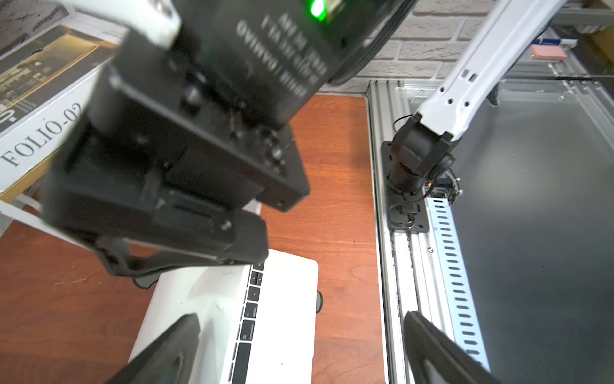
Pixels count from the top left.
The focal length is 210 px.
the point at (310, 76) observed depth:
0.068m
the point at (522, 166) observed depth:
0.458m
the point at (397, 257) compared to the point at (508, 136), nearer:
The point at (397, 257)
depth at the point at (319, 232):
0.401m
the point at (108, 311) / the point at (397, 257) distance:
0.484m
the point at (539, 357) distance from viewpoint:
0.308m
